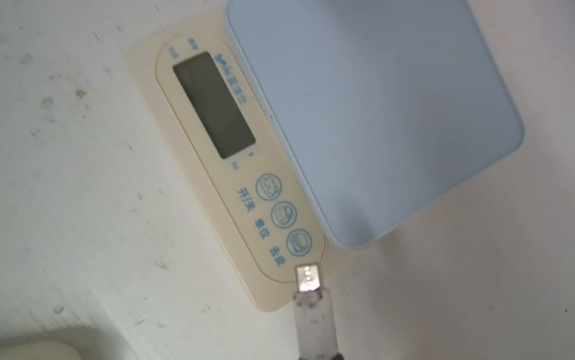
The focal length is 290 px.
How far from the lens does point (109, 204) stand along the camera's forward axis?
15.3 centimetres

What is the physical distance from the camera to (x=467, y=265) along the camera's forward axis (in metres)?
0.17

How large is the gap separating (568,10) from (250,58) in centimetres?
25.2

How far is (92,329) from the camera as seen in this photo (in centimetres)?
14.3

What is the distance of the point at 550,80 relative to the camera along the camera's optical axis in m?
0.20

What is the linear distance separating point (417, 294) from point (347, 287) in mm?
45

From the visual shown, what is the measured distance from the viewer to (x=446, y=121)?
0.14 meters

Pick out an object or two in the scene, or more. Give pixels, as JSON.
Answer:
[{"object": "white cable plug", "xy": [311, 319]}]

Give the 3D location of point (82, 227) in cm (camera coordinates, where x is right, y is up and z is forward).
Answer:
(-9.8, -2.2, 15.0)

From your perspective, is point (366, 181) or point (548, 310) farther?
point (548, 310)

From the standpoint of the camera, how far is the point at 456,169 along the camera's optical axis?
5.56 inches

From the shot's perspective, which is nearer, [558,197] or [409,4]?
[409,4]

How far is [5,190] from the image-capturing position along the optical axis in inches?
5.86

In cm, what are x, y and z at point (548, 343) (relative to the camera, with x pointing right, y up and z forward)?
(17.5, -10.2, 16.7)

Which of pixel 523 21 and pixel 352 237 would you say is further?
pixel 523 21

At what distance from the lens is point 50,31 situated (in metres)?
0.16

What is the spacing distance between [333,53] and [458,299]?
0.15 meters

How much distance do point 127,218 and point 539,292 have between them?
0.836 ft
